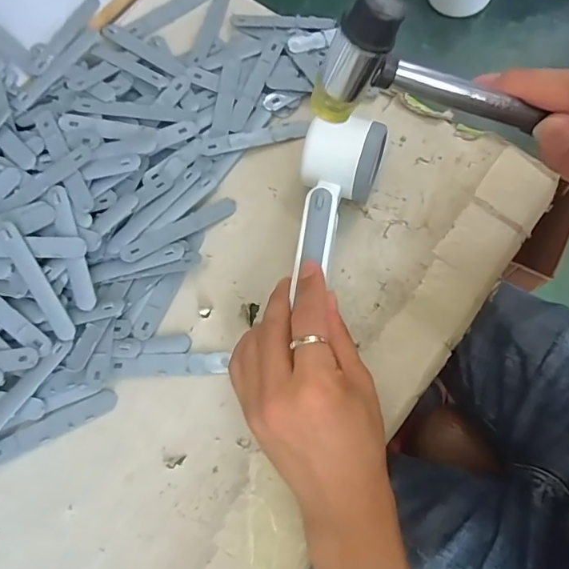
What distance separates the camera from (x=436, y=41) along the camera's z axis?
0.406 meters

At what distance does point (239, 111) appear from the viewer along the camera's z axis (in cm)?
39.0

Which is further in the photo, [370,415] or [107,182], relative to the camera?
[107,182]

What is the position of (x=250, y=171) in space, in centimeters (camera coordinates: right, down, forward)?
(-2.7, -9.3, 37.8)

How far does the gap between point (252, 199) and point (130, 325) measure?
0.446 feet

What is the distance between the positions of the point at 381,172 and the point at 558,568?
366 mm

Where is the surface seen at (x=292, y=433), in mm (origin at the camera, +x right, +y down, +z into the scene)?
(5, 85, 257)

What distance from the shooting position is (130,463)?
1.048ft

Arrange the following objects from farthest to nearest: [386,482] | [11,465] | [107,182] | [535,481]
[535,481] > [107,182] > [11,465] > [386,482]

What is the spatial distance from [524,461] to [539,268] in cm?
47.4

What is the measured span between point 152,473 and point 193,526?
4.5 centimetres

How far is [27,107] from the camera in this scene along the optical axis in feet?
1.255

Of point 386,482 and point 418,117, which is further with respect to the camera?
point 418,117

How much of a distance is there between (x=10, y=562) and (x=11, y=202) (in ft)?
0.814

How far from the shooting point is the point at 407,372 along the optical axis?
323 mm

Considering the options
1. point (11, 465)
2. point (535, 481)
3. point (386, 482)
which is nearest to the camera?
point (386, 482)

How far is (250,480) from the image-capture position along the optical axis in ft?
1.018

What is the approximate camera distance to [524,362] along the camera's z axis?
1.575 ft

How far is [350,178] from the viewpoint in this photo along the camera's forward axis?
329 mm

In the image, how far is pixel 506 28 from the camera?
407 millimetres

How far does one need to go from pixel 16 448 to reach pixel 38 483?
0.029 metres

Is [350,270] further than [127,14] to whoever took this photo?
No

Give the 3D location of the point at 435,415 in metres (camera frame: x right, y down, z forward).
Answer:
(0.192, 0.166, 0.563)
